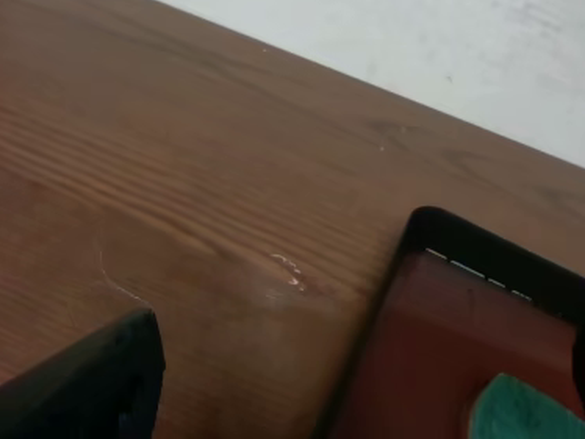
Query: Relative to where the hand is now, is the teal sponge at <516, 414> left or right?
Result: Right
Query: What's the along-axis gap between the gripper tips and the teal sponge at <516, 414>?
Result: 10 centimetres
